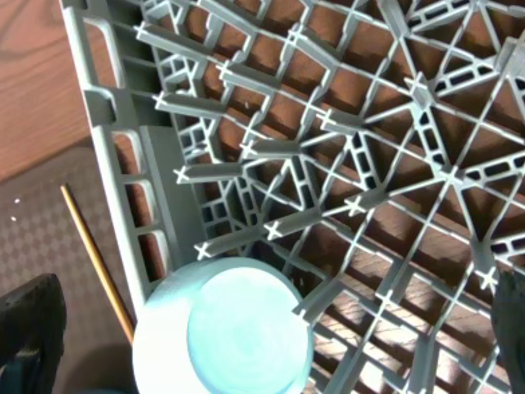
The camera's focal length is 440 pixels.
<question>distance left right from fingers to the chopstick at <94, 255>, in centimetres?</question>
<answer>18.4 left</answer>
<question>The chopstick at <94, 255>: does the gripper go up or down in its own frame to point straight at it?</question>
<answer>down</answer>
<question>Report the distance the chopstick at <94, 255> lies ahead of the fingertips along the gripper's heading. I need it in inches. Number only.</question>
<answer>10.5</answer>
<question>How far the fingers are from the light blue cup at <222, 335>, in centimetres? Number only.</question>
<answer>18.2</answer>
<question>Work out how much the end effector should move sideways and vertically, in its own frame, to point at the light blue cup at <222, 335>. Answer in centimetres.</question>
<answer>3.6 left, then 13.5 down</answer>
